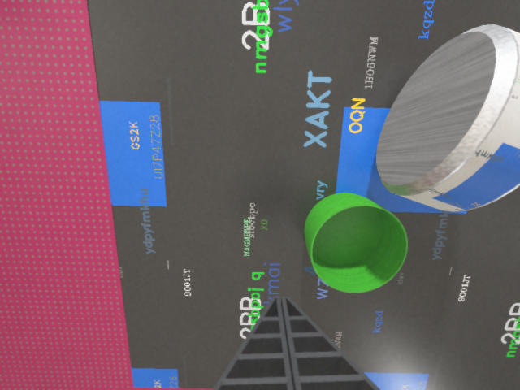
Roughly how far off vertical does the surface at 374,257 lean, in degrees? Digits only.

4

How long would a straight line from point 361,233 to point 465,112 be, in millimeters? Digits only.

109

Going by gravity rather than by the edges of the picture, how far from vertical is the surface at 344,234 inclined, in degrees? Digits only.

90

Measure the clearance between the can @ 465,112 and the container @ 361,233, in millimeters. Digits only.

11

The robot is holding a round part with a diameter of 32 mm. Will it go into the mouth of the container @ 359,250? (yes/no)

yes

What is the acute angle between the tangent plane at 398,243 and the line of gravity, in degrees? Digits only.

1

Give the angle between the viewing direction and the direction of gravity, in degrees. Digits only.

15

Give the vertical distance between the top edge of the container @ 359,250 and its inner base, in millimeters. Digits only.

32

